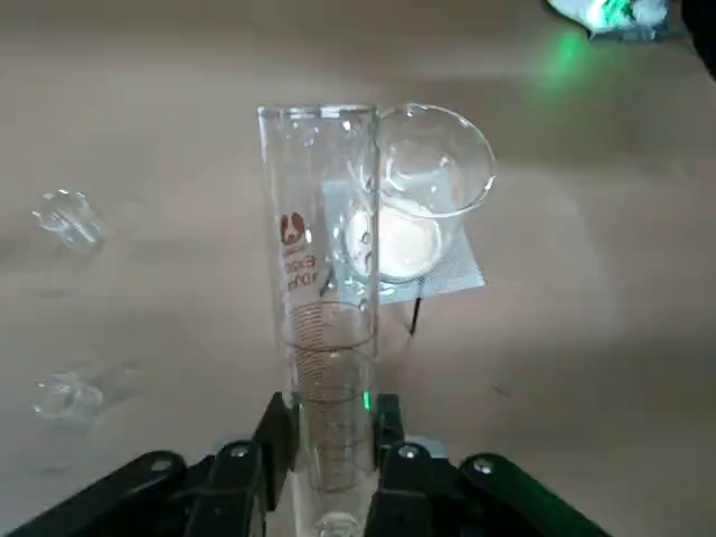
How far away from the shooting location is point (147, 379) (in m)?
0.447

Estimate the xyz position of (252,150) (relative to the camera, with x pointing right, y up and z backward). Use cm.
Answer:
(-14.3, 16.5, -57.5)

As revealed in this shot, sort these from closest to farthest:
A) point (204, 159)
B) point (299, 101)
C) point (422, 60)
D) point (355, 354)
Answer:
1. point (355, 354)
2. point (204, 159)
3. point (299, 101)
4. point (422, 60)

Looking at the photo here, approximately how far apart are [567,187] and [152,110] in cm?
58.2

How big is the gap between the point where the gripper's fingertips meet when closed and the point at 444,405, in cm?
34.1

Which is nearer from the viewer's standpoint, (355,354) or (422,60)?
(355,354)

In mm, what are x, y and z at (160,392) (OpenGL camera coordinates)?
(-205, -121, -444)

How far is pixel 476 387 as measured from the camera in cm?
48.1

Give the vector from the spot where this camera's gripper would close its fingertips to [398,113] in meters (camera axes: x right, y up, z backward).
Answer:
(0.037, 0.168, -0.160)

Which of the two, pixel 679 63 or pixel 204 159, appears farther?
pixel 679 63

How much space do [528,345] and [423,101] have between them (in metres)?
0.380

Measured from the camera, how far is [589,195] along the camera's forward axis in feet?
1.984

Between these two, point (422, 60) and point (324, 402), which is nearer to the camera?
point (324, 402)

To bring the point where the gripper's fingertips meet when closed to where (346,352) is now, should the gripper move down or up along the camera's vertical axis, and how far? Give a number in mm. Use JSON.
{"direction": "up", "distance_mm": 29}

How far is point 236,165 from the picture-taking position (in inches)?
22.15

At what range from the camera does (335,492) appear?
137 mm

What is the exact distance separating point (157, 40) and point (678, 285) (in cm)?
80.4

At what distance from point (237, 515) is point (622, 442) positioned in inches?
20.53

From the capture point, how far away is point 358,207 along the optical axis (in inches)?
4.34

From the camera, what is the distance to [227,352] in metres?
0.467

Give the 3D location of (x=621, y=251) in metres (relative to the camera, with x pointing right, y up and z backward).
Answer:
(0.348, 0.031, -0.574)

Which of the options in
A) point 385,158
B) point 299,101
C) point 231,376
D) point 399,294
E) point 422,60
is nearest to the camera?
point 399,294

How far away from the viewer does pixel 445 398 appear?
18.59 inches

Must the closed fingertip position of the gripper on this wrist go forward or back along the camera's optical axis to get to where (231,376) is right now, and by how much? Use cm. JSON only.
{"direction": "forward", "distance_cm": 30.2}

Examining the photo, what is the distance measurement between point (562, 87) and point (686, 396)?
18.92 inches

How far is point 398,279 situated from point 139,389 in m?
0.292

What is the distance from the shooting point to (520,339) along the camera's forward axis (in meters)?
0.509
